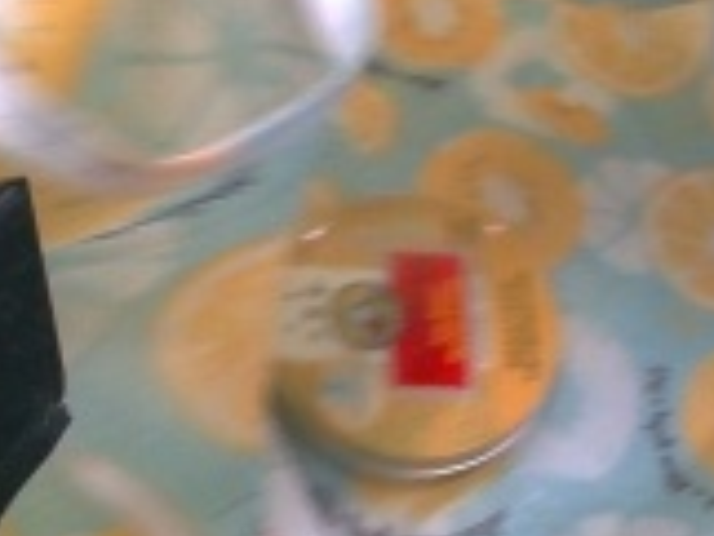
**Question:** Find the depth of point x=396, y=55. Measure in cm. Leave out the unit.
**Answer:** 30.1

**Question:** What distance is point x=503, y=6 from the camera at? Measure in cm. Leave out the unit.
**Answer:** 31.2

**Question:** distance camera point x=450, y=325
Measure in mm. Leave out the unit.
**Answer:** 226

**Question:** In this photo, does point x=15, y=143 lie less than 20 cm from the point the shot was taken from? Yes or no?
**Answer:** yes

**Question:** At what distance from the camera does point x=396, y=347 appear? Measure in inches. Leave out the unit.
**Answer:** 8.7

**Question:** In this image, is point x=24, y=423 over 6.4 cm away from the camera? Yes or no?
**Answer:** yes

